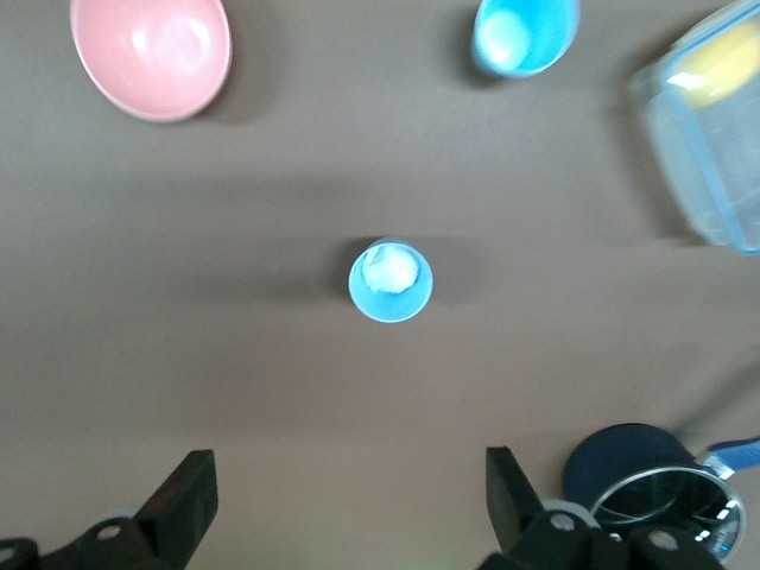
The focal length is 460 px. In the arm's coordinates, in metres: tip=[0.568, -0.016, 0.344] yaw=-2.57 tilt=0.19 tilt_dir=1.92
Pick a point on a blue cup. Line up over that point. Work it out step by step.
Blue cup: at (392, 276)
Going straight down, the gripper lands at: (381, 252)
Offset right in the picture ≈ 0.011 m
Offset up in the picture ≈ -0.025 m
Picture right, in the arm's axes = (cos(yaw), sin(yaw)) = (cos(-2.57), sin(-2.57)) = (-0.841, -0.541)
Picture up, in the arm's axes = (-sin(yaw), cos(yaw)) = (0.541, -0.841)
Move = offset right × picture right + offset up × picture up = 0.011 × (-0.841, -0.541) + (-0.025) × (0.541, -0.841) = (-0.023, 0.015) m
Goal = tip + move = (0.568, -0.016) + (-0.023, 0.015) = (0.545, -0.001) m
Length of the move = √((-0.023)² + 0.015²) = 0.027 m
Lined up to begin with (within 0.02 m)? 0.027 ≥ 0.02, so no
